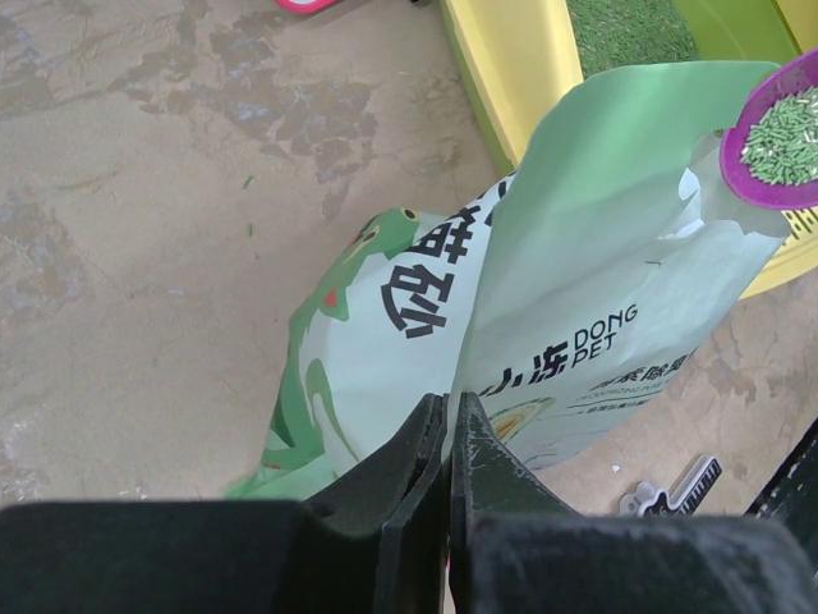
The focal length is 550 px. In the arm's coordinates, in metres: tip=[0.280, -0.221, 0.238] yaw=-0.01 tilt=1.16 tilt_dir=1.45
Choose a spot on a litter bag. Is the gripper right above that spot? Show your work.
Litter bag: pixel (540, 301)
Where the gripper would land: (377, 455)
Gap right in the picture ≈ 0.020 m
Gap up in the picture ≈ 0.026 m
Picture right, in the arm's axes = (cos(yaw), sin(yaw)) = (cos(-0.01), sin(-0.01)) = (1.000, -0.010)
Picture up, in the arm's axes = (-sin(yaw), cos(yaw)) = (0.010, 1.000)
Move = gap right * picture right + gap up * picture up = 0.020 * (1.000, -0.010) + 0.026 * (0.010, 1.000) = (0.020, 0.026) m
Target = tip + move = (0.280, -0.221) + (0.020, 0.026) = (0.300, -0.195) m
Length of the move = sqrt(0.020^2 + 0.026^2) = 0.033 m
Lined up (within 0.02 m)? 0.033 >= 0.02, so no
